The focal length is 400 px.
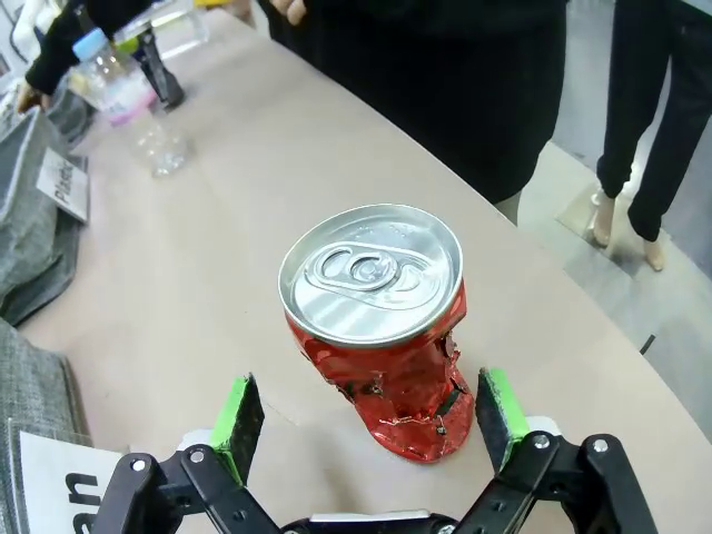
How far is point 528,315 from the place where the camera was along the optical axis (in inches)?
8.92

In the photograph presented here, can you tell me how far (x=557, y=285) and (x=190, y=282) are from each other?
0.864ft

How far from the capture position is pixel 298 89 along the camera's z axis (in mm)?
434

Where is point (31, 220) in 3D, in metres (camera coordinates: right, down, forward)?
(-0.302, -0.051, 0.286)

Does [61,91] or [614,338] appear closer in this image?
[614,338]

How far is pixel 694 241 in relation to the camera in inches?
42.65

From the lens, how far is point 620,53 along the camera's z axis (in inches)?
30.78

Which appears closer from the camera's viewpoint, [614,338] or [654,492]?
[654,492]

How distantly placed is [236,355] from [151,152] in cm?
25.1

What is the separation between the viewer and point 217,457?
97 mm

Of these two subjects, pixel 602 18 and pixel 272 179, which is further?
pixel 602 18

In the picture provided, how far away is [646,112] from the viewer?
864mm

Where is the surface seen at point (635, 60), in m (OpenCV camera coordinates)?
(0.713, -0.551, 0.756)

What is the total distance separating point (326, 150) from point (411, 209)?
10.03 inches

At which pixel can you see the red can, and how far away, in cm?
[385,389], 13.0 cm

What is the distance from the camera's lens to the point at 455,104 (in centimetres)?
39.5

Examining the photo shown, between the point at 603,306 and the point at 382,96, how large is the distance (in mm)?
1028

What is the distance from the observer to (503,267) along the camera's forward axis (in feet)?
0.816

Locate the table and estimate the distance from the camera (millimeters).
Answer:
[223, 256], 304 millimeters
